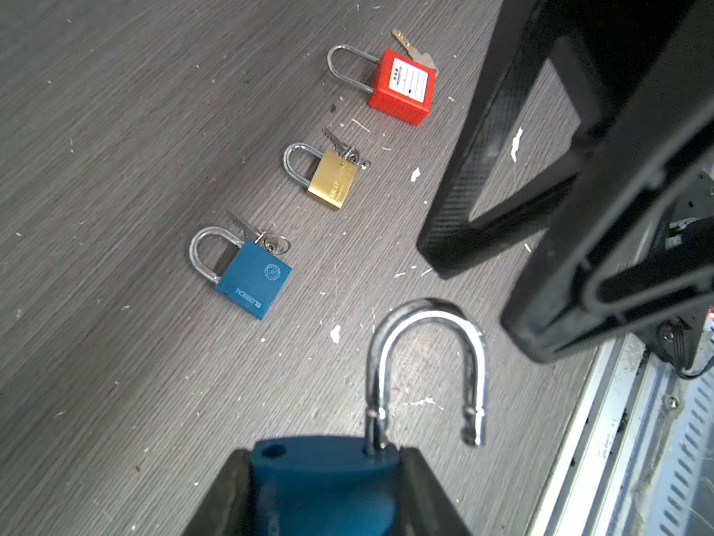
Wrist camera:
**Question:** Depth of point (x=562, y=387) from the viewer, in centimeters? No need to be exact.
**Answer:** Approximately 30 cm.

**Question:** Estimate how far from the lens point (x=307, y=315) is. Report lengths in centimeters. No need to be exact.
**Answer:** Approximately 24 cm.

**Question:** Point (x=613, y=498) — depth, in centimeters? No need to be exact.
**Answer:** Approximately 30 cm.

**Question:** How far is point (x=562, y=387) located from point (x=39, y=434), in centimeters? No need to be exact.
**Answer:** Approximately 36 cm.

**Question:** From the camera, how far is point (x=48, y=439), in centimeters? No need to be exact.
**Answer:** Approximately 17 cm.

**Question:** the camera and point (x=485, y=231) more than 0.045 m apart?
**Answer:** Yep.

